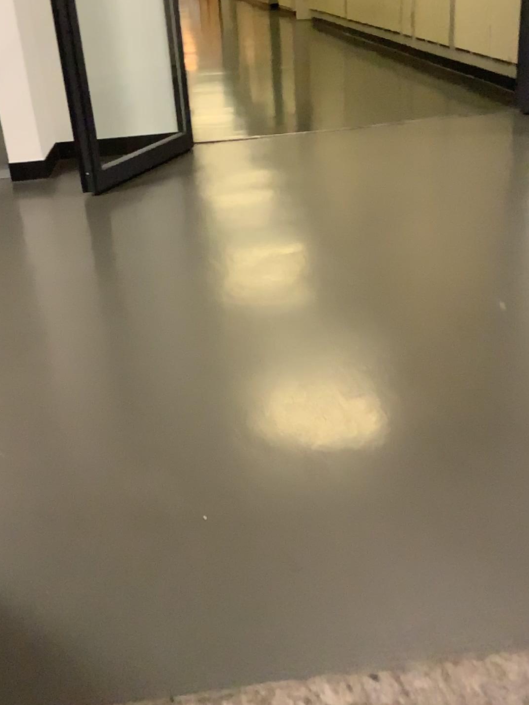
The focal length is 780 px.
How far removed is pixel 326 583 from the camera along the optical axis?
1289mm

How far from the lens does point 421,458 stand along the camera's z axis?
62.2 inches

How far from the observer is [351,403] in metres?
1.79

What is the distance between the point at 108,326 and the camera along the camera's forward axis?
7.37 ft

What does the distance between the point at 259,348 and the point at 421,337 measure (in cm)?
43

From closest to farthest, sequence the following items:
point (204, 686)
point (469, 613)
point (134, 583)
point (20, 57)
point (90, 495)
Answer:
point (204, 686)
point (469, 613)
point (134, 583)
point (90, 495)
point (20, 57)

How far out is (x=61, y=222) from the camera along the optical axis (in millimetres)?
3178

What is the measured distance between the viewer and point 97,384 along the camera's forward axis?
193cm

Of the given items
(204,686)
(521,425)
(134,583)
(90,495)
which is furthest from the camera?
(521,425)

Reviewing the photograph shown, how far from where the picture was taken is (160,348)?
2.10 meters

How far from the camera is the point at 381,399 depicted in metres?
1.79

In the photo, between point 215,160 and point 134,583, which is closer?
point 134,583

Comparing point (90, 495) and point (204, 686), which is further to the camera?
point (90, 495)

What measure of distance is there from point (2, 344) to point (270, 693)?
4.60ft

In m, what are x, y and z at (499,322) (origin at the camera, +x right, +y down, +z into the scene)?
(0.63, -0.08, 2.12)

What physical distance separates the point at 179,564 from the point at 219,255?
5.01 ft

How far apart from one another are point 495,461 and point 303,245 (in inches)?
54.6

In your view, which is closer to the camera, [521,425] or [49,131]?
[521,425]

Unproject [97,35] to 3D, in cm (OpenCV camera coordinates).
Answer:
(-87, -166, 398)

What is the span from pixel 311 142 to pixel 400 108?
0.92 m

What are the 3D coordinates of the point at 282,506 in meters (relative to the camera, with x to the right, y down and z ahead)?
(0.03, 0.29, 1.48)

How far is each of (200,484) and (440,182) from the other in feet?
7.39

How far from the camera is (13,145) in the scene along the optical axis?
381 centimetres
